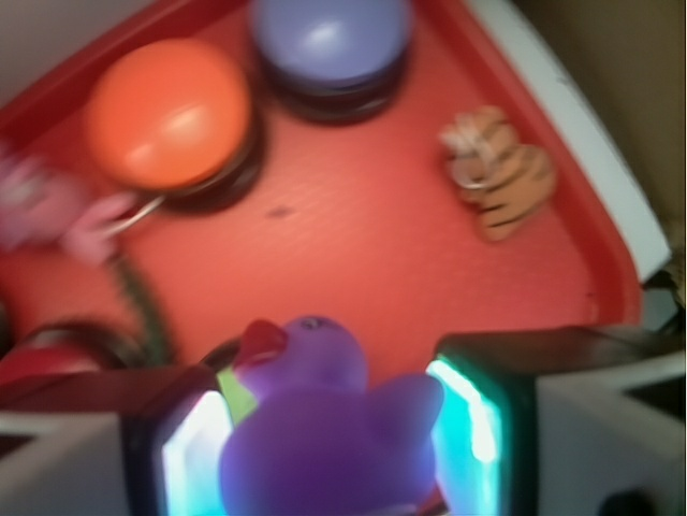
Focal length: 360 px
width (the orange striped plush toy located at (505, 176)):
0.038 m
